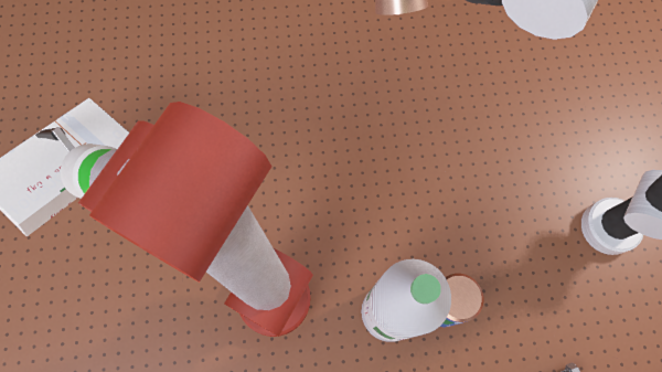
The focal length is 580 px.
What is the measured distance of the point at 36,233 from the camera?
3.086 feet

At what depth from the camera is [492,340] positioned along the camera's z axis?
3.011ft

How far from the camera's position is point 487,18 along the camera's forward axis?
108.4cm

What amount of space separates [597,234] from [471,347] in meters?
0.268

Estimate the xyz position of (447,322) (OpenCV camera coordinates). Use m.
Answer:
(0.166, 0.194, 0.847)

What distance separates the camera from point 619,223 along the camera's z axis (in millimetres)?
891

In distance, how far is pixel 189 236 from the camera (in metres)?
0.363

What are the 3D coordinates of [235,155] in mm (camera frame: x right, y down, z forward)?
(-62, -20, 376)

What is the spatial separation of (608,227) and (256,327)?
565mm

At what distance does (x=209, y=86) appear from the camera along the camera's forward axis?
1.025 meters

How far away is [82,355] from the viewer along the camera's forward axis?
0.891 meters

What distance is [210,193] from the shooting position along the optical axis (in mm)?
368
